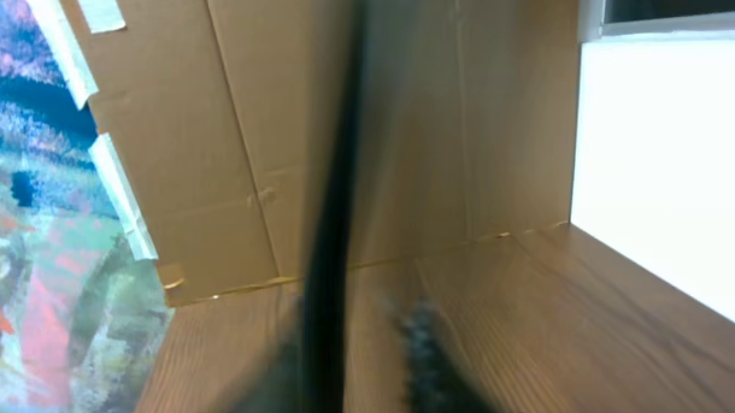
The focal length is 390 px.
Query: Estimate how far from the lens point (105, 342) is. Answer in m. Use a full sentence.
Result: Point (105, 342) sits 0.772m from the camera.
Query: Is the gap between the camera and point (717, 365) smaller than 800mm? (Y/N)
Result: Y
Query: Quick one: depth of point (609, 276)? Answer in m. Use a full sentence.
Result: The range from the camera to point (609, 276) is 0.645m.
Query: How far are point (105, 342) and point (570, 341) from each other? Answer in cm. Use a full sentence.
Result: The 3D distance between point (105, 342) and point (570, 341) comes to 84.3cm.
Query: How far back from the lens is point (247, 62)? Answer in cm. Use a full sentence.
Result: From where the picture was taken, point (247, 62) is about 61.1cm away.
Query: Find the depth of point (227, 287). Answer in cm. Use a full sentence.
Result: In camera coordinates, point (227, 287) has a depth of 75.6cm.
